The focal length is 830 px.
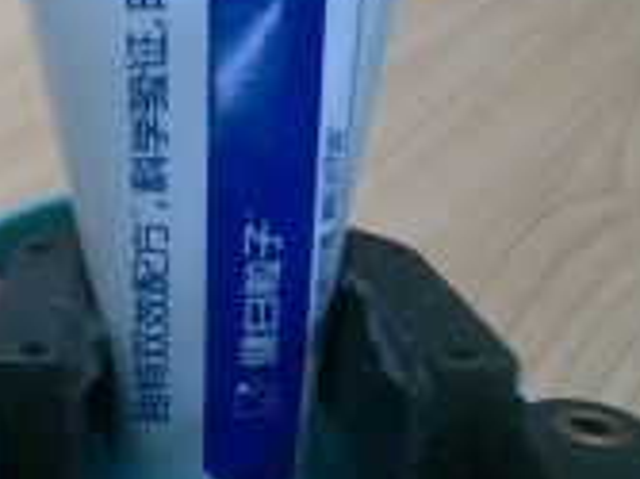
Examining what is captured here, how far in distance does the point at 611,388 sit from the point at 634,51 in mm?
161

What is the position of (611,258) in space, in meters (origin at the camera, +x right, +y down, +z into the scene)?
(0.086, 0.007, 0.275)

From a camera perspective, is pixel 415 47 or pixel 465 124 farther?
pixel 415 47

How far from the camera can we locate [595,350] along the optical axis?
25.0cm

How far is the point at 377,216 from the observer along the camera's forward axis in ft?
0.871

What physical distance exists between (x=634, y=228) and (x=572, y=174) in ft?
0.086

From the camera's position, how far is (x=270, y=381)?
0.283ft

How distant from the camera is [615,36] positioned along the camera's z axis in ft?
1.167

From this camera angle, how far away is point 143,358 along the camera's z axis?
0.082 meters

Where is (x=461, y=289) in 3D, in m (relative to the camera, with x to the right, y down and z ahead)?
(0.039, 0.015, 0.253)

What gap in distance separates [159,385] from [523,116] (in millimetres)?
250

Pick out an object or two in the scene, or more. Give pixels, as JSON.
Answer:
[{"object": "white-and-blue toothpaste tube", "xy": [208, 139]}]

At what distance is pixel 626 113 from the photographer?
0.325 m

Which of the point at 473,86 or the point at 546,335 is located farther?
the point at 473,86

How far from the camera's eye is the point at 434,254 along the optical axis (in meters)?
0.260

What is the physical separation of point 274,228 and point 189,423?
0.022m

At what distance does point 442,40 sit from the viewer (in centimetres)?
33.3
